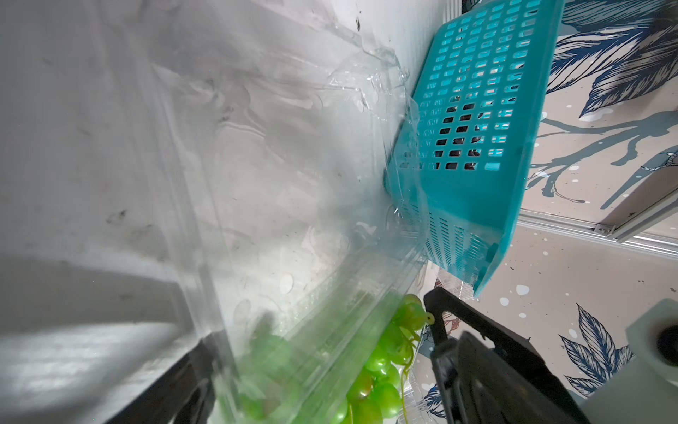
Can you tell how far the lid seen at (293, 183) is from the camera?
12.8cm
Which is at a greater distance from the camera, the spot at pixel (527, 328) or the spot at pixel (206, 32)?
The spot at pixel (527, 328)
Does the spot at pixel (604, 149) or the spot at pixel (228, 160) sit farther from the camera?
The spot at pixel (604, 149)
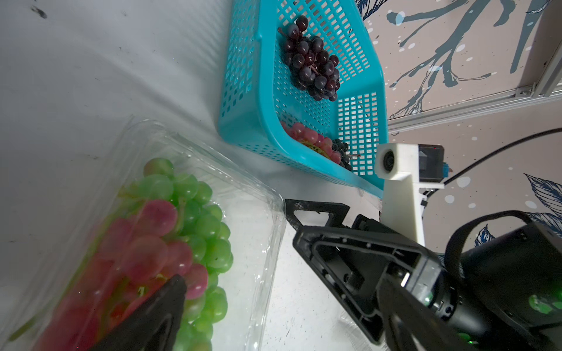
Can you tell how far the spot at pixel (354, 307) is from the camera?
13.0cm
Which is at a greater distance from the camera, the spot at pixel (211, 61) or the spot at pixel (362, 64)?
The spot at pixel (362, 64)
Does the spot at pixel (151, 335) or the spot at pixel (409, 98) sit farther from the camera?
The spot at pixel (409, 98)
